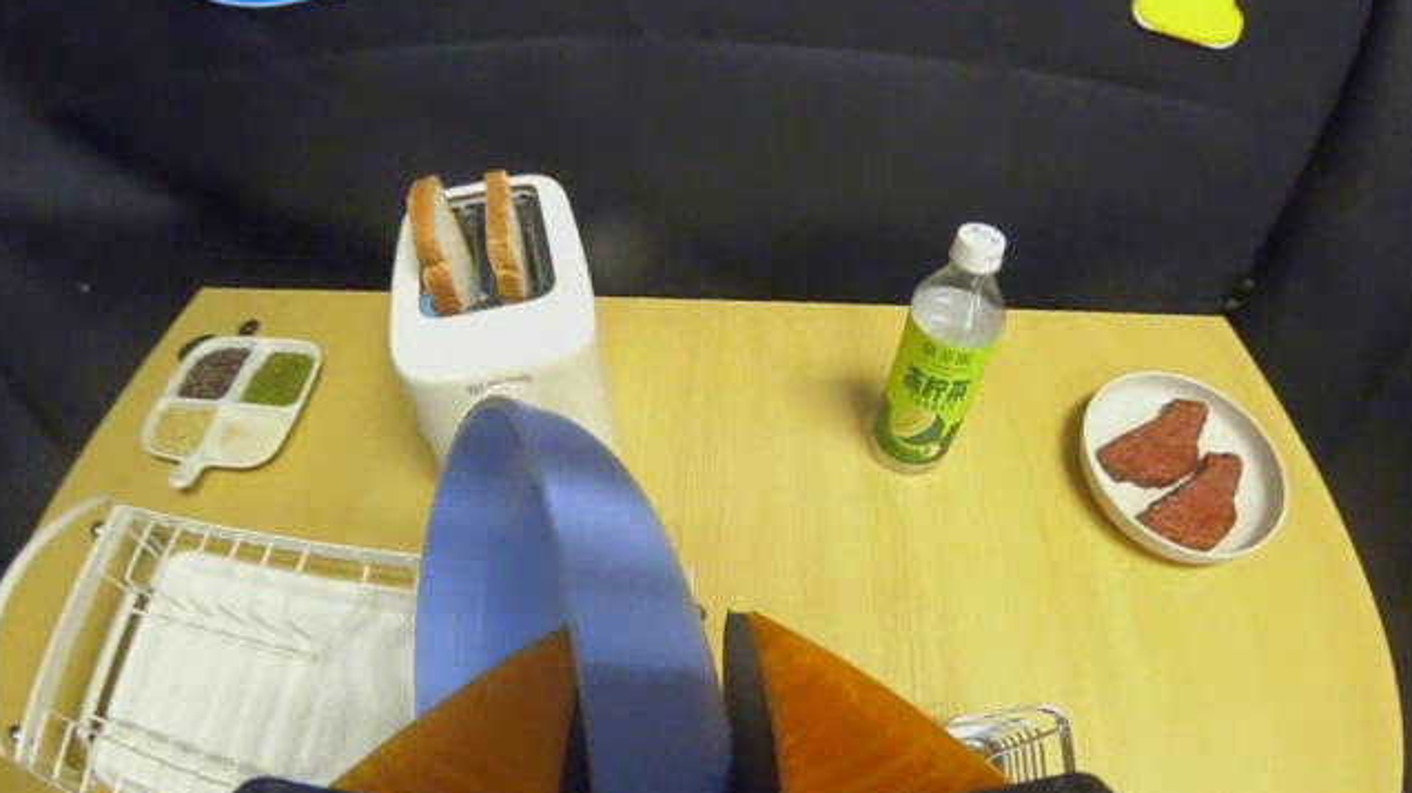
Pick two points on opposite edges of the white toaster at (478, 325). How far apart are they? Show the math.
True size ≈ 11.6 cm
Edges: (388, 340), (592, 307)
Size in pixels = sqrt((592 - 388)^2 + (340 - 307)^2) = 207 px
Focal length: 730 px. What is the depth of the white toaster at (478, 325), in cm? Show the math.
Distance = focal length * true size / size in pixels = 730 * 11.6 / 207 = 40.9 cm
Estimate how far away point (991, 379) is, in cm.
56.7
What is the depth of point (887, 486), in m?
0.487
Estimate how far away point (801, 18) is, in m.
0.535
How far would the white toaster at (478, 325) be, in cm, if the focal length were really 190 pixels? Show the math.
Distance = focal length * true size / size in pixels = 190 * 11.6 / 207 = 10.6 cm
